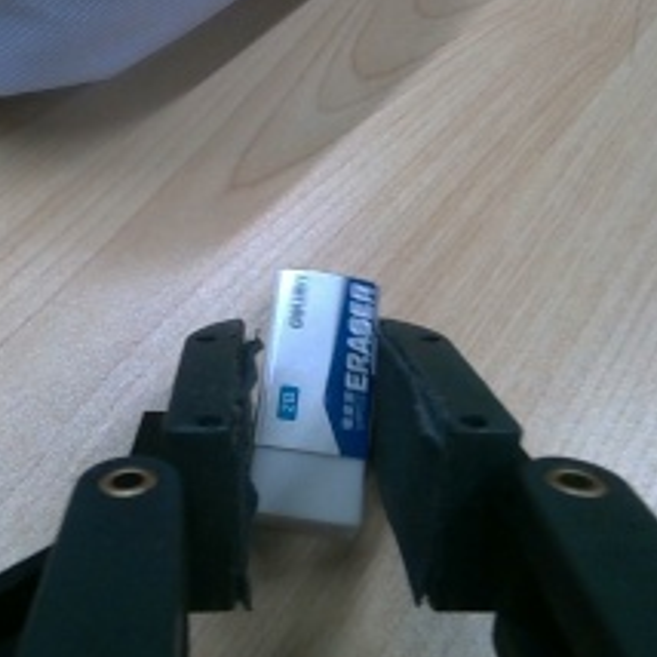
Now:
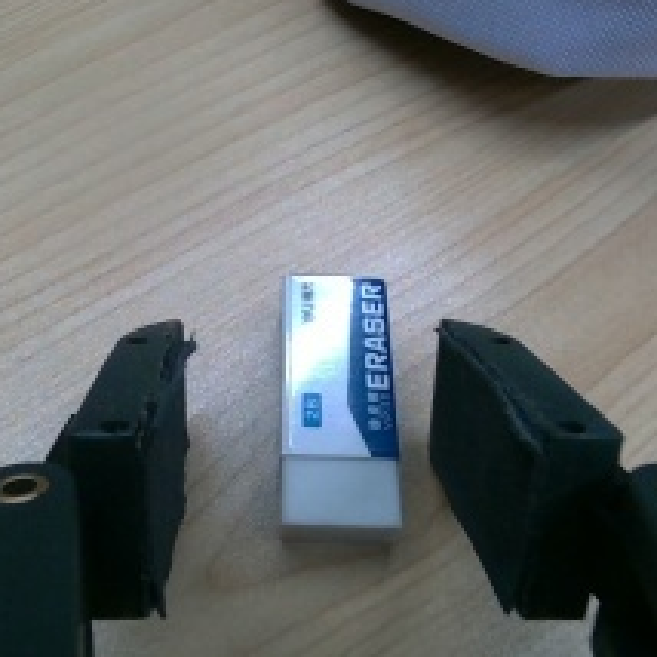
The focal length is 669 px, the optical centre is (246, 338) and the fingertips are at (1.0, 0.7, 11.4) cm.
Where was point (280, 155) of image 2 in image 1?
out of view
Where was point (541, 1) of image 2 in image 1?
out of view
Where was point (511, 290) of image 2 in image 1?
[3, 324]
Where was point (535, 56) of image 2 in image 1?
out of view
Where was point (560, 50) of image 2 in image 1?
out of view
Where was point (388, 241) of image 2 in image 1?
out of view
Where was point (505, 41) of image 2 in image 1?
out of view
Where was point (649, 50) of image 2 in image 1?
[74, 57]
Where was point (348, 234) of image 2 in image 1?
out of view
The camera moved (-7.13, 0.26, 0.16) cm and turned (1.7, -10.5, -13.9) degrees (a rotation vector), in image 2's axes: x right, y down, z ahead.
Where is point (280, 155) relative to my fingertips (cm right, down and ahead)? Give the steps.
Match in image 1: out of view, so can't triangulate
Depth ≈ 14.6 cm
Right of the camera = (x − centre x) × depth / focal length = (280 − 246) × 14.6 / 669 = 0.7 cm
Down from the camera = (y − centre y) × depth / focal length = (155 − 338) × 14.6 / 669 = -4.0 cm
From the fingertips = (right, down, depth) − fingertips = (0.7, -4.0, 14.6) − (1.0, 0.7, 11.4) = (-0.3, -4.7, 3.2) cm
Between the fingers? no
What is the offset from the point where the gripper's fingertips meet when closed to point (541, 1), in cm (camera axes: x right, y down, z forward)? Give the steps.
Match in image 1: out of view, so can't triangulate
Depth ≈ 12.4 cm
Right of the camera = (x − centre x) × depth / focal length = (541 − 246) × 12.4 / 669 = 5.5 cm
Down from the camera = (y − centre y) × depth / focal length = (1 − 338) × 12.4 / 669 = -6.2 cm
From the fingertips = (right, down, depth) − fingertips = (5.5, -6.2, 12.4) − (1.0, 0.7, 11.4) = (4.5, -6.9, 1.0) cm
Between the fingers? no
